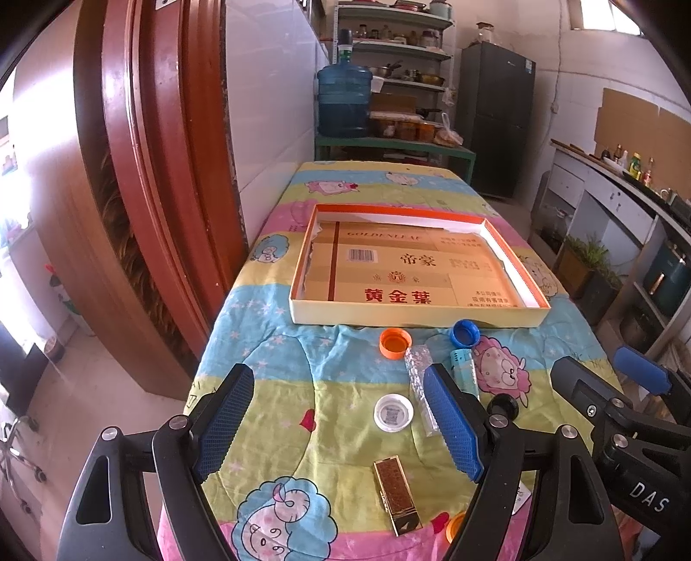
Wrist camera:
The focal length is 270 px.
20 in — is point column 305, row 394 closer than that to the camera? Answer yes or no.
Yes
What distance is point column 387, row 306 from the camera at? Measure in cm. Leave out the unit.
24.6
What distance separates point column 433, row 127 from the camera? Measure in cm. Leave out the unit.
110.9
